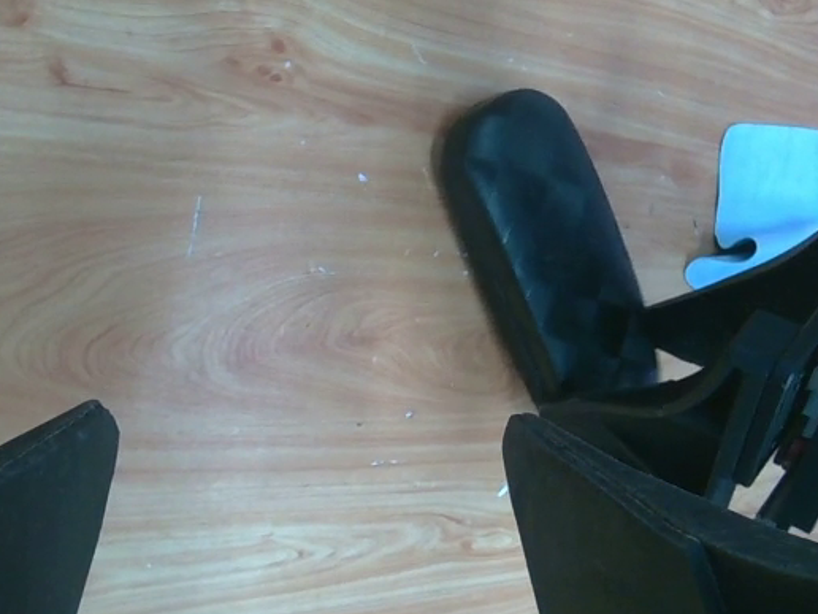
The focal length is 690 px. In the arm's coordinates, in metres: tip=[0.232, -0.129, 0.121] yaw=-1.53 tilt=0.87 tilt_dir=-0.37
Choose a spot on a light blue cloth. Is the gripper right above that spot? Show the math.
Light blue cloth: pixel (793, 170)
Where the gripper would land: (175, 357)
Error right in the image ≈ 0.352 m
Error up in the image ≈ 0.096 m
Image right, in the arm's axes = (cos(yaw), sin(yaw)) = (cos(-1.53), sin(-1.53)) = (0.041, -0.999)
Image up, in the arm's axes = (-sin(yaw), cos(yaw)) = (0.999, 0.041)
Move = error right * image right + error up * image up = 0.352 * (0.041, -0.999) + 0.096 * (0.999, 0.041) = (0.110, -0.348) m
New position = tip + move = (0.232, -0.129) + (0.110, -0.348) = (0.342, -0.477) m
Length of the move = sqrt(0.110^2 + (-0.348)^2) = 0.365 m
Lined up (within 0.02 m)? 0.365 >= 0.02, so no
